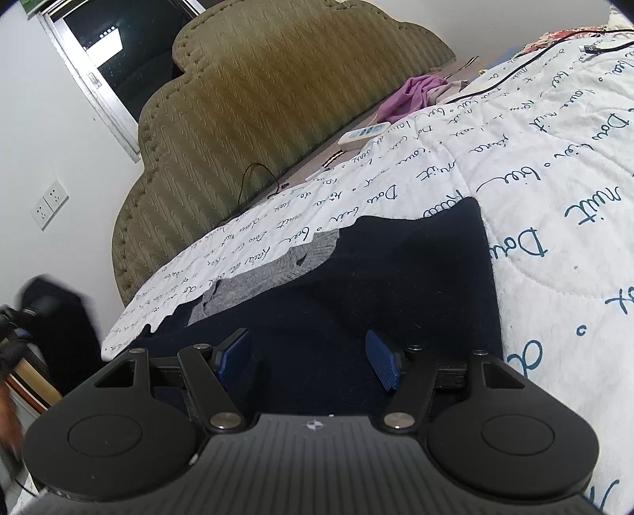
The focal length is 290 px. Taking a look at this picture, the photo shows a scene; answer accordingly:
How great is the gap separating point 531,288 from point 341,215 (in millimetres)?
208

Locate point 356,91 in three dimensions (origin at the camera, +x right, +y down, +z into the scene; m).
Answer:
(0.183, -0.758, 1.123)

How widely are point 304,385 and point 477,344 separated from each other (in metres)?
0.079

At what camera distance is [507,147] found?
0.639 feet

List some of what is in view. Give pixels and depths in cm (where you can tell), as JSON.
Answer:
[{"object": "grey ribbed collar", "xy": [274, 269]}, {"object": "black cable", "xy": [533, 59]}, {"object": "wall socket", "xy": [50, 204]}, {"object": "olive padded headboard", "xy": [277, 99], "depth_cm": 98.3}, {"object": "white remote", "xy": [365, 135]}, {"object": "dark navy garment", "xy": [396, 277], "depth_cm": 15.5}]

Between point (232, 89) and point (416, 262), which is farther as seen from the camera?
point (232, 89)

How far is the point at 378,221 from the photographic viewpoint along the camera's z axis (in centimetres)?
22.7

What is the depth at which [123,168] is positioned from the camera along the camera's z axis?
84.2 centimetres

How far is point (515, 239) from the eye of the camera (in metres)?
0.132

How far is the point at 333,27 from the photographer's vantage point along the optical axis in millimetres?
1020

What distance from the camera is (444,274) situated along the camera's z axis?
14.0 centimetres

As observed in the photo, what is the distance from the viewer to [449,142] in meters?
0.270

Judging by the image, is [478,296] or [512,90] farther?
[512,90]

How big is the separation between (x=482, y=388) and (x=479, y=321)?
0.181 feet

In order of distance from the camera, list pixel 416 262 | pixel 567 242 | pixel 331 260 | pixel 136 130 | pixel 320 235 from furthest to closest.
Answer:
pixel 136 130, pixel 320 235, pixel 331 260, pixel 416 262, pixel 567 242

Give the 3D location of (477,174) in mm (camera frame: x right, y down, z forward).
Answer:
(126, -70, 196)

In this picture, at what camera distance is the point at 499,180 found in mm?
174

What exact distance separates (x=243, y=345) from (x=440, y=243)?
4.55 inches
